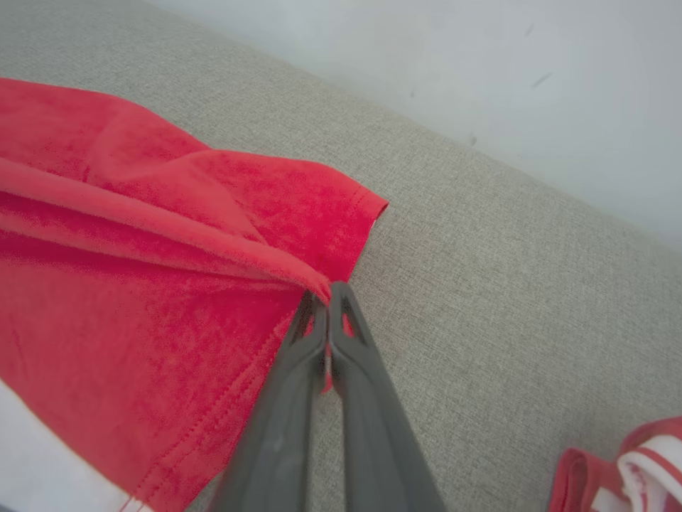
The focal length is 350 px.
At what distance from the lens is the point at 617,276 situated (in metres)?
0.21

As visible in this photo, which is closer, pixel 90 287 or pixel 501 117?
pixel 90 287

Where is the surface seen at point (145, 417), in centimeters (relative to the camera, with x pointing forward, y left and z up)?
(11.6, 6.6, -5.5)

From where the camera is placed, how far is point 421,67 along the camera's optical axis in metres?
0.38

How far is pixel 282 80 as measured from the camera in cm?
27.2

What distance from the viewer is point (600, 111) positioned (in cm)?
32.0

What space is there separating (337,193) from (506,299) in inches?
4.06

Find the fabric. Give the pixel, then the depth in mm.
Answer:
(121,235), 132 mm

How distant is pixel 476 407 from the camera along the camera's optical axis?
0.15 metres

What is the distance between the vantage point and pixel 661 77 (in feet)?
0.91

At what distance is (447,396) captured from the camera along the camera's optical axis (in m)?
0.15

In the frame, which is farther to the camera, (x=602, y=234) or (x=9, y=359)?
(x=602, y=234)

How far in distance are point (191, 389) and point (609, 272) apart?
0.23 meters

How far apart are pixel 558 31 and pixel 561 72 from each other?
3.6 cm

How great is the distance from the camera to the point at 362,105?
0.878 ft

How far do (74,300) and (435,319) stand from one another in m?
0.15

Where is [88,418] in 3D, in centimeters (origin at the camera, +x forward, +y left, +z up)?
(11.4, 8.5, -5.4)

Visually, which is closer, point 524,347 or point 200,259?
point 200,259
